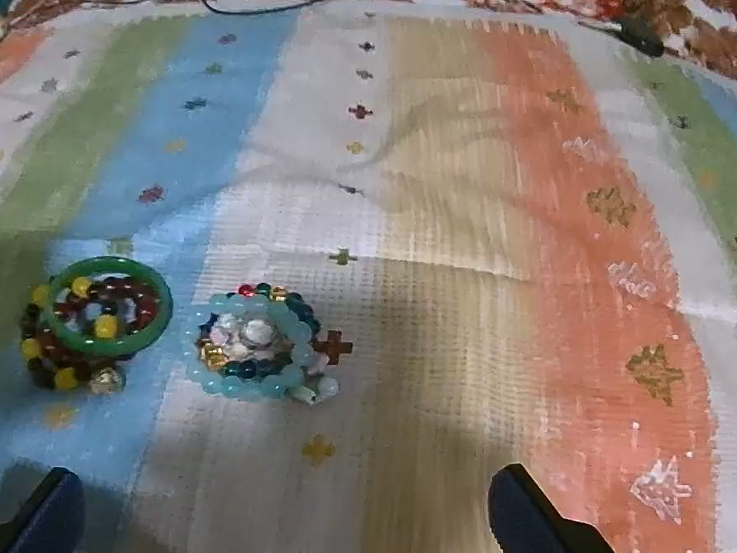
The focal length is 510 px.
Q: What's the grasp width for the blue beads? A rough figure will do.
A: 0.08 metres
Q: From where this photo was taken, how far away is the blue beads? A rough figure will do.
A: 0.26 metres
